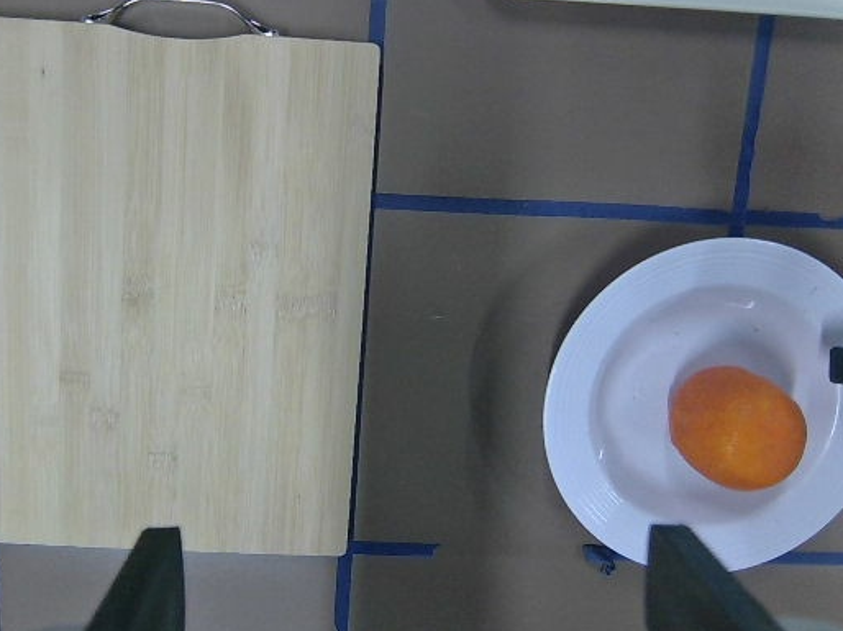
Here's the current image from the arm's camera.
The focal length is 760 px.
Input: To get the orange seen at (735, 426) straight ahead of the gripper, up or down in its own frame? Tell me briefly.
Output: Go down.
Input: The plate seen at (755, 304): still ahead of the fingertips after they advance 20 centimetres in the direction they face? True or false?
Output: True
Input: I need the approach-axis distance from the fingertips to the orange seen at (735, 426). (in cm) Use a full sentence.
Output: Along where the gripper points, the separation between its tips and the orange seen at (735, 426) is 27.7 centimetres.
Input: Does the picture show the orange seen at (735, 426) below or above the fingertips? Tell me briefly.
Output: In the picture, the orange seen at (735, 426) is above the fingertips.
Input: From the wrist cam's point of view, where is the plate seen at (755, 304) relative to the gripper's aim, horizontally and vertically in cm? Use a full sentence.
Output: In the plane at right angles to the fingers, the tool must move to align with the plate seen at (755, 304) by 24.2 centimetres right and 0.2 centimetres up.
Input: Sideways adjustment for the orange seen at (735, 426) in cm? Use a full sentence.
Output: For the fingers to line up with the orange seen at (735, 426), the hand should shift 21.0 centimetres right.
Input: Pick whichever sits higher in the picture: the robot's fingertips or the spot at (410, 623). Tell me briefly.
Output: The robot's fingertips are higher in the picture.
